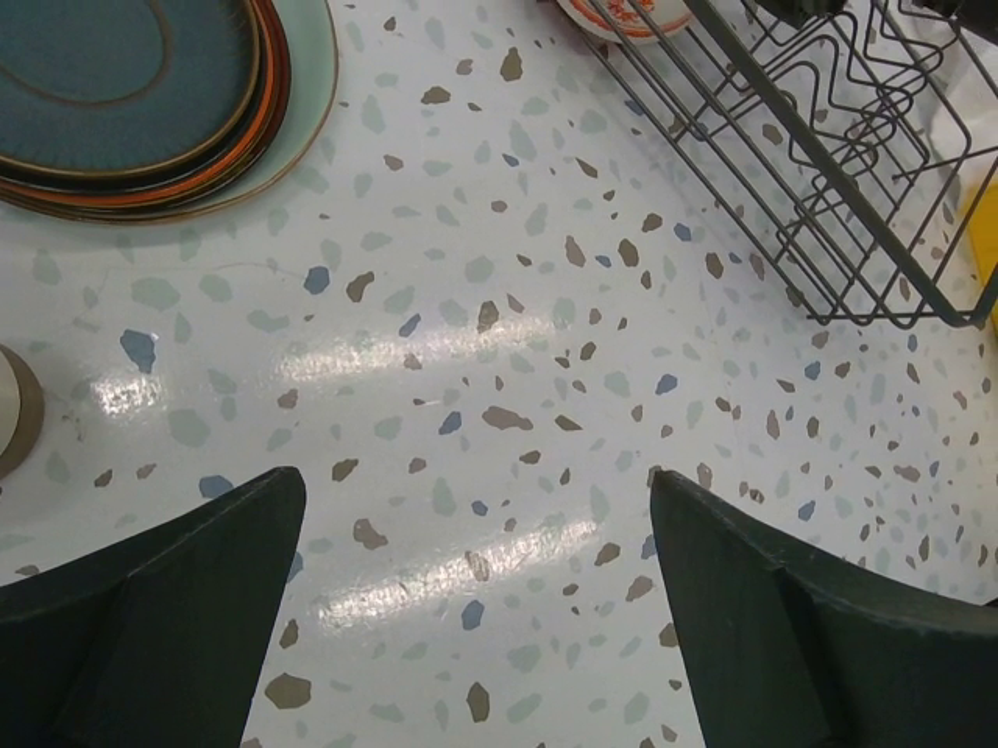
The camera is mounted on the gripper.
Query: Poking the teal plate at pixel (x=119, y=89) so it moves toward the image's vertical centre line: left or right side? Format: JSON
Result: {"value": "left"}
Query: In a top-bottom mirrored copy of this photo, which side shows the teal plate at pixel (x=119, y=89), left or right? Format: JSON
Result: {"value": "left"}
